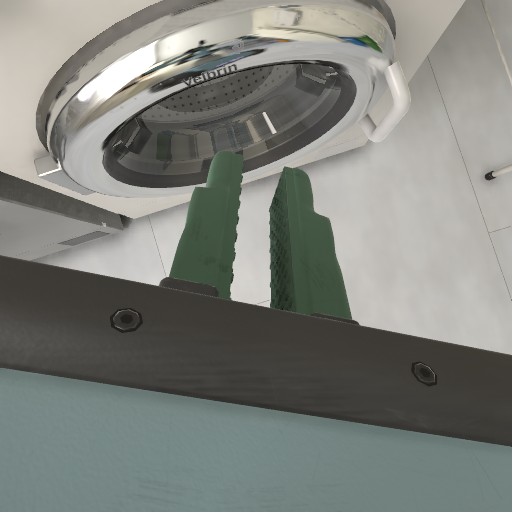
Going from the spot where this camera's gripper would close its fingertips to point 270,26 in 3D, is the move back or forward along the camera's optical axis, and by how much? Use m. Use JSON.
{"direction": "forward", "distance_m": 0.168}

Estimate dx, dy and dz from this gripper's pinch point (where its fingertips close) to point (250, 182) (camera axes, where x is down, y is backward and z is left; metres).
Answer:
(-0.156, -0.823, 0.014)

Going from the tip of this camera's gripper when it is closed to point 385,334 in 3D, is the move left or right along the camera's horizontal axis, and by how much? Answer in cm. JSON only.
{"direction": "right", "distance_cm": 2.3}

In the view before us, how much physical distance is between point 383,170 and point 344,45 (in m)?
0.636

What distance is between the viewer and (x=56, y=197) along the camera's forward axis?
2.257 ft

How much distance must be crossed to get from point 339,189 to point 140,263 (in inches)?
20.93

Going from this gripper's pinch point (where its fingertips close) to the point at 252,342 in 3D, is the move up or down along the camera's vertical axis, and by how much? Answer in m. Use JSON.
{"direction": "down", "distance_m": 0.042}

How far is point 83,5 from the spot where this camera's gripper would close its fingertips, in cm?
24.2

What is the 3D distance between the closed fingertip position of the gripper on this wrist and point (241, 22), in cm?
22.7

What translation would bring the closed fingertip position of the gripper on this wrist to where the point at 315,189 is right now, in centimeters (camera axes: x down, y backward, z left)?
(-13.7, -81.3, -14.7)

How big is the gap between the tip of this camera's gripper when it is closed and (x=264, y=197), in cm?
82.8

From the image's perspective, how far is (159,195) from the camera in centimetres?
65.4

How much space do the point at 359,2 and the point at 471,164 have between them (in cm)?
72.4

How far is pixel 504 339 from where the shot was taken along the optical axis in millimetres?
924

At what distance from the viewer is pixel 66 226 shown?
76.8cm

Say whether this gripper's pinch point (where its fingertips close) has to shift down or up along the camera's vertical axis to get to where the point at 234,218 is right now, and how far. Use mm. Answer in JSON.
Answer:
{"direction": "down", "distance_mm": 18}

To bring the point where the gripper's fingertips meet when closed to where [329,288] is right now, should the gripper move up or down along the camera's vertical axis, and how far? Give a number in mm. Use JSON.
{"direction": "down", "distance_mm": 36}

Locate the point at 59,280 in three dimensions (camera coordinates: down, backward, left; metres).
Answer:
(0.004, -0.062, 0.031)

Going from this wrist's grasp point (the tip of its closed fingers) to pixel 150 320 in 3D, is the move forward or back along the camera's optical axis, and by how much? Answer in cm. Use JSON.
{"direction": "back", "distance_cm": 9.0}

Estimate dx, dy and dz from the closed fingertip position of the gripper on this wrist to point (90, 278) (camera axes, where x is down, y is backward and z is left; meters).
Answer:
(0.032, 0.086, 0.028)
